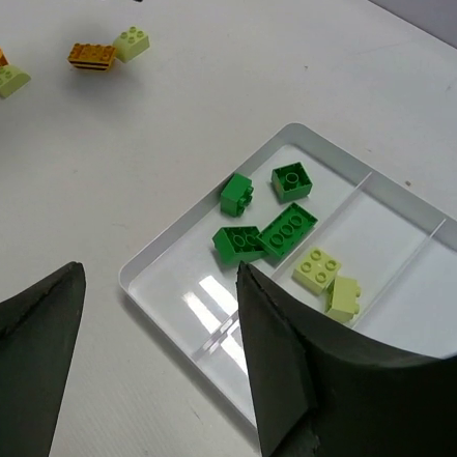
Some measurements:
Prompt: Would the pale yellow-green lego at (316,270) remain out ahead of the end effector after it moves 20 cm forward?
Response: No.

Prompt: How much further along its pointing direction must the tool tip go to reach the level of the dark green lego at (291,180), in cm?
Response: 23.6 cm.

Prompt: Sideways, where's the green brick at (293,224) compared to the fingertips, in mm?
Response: 122 mm to the right.

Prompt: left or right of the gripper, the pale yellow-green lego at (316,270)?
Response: Right.

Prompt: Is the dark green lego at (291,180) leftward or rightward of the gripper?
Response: Right.

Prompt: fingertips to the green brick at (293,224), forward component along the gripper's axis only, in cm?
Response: 18.0 cm.

